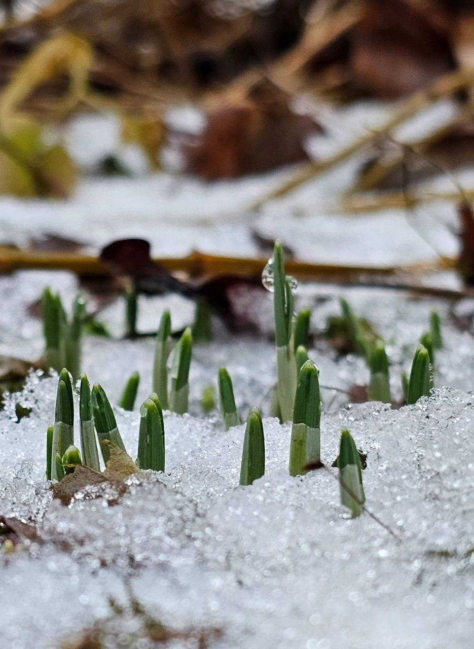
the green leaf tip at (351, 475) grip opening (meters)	0.006
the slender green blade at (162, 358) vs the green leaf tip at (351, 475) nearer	green leaf tip
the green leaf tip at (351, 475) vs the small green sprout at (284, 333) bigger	small green sprout
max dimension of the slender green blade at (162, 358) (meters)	0.031
